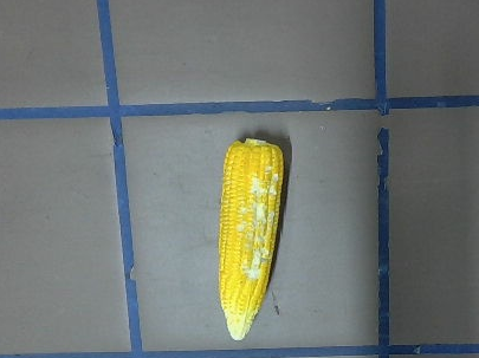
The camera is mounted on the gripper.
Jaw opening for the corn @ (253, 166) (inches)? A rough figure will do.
2 in
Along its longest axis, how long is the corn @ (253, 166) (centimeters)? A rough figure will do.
19 cm
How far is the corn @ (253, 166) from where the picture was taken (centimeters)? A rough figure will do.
46 cm
